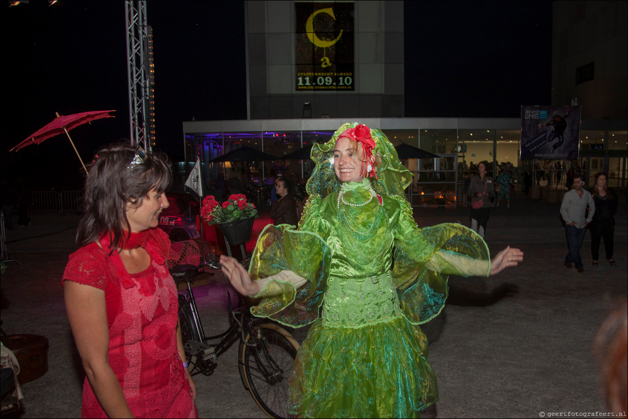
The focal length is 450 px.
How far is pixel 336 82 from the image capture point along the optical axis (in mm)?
26203

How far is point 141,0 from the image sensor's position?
32.4 feet

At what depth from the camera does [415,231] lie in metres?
2.70

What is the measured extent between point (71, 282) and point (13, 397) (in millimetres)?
1759

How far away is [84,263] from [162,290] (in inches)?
13.4

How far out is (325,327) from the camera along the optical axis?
2545mm

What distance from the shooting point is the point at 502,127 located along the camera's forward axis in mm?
22734

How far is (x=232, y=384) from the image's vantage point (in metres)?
4.31

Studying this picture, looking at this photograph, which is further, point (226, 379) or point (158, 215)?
point (226, 379)

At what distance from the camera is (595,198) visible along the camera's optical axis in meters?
8.49

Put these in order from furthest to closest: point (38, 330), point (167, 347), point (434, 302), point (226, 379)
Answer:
1. point (38, 330)
2. point (226, 379)
3. point (434, 302)
4. point (167, 347)

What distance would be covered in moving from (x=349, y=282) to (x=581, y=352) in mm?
3580

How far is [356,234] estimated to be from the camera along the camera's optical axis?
252 centimetres

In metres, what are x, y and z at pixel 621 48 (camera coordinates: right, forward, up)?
(20.79, 30.58, 10.86)

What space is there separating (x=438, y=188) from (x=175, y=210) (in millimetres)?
13448

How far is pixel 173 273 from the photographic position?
3703 millimetres

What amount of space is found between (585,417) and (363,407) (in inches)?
92.4

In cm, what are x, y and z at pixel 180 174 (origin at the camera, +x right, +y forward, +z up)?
(-423, 1432, 112)

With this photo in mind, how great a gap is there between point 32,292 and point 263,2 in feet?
74.2

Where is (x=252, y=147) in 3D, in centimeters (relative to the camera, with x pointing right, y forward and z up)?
(-311, 2294, 317)

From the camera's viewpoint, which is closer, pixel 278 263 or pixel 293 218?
pixel 278 263

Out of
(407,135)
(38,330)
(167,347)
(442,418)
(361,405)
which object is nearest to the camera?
(167,347)

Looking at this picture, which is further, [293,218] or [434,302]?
[293,218]
